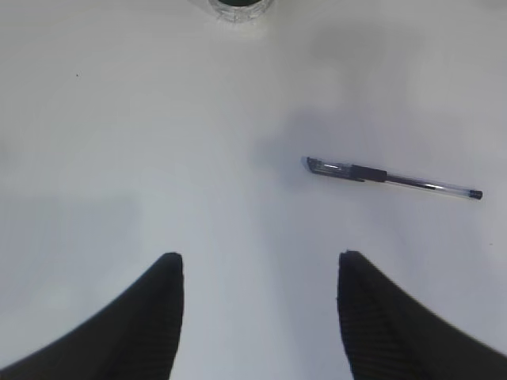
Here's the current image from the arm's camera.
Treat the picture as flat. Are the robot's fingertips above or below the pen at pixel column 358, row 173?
below
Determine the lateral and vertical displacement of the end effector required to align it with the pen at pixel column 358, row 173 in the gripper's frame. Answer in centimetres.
right by 8.5 / down by 4.3
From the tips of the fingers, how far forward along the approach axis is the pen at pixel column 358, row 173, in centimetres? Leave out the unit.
20.7
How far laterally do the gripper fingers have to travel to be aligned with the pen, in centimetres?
right by 8.5
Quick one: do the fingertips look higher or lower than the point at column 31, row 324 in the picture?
higher
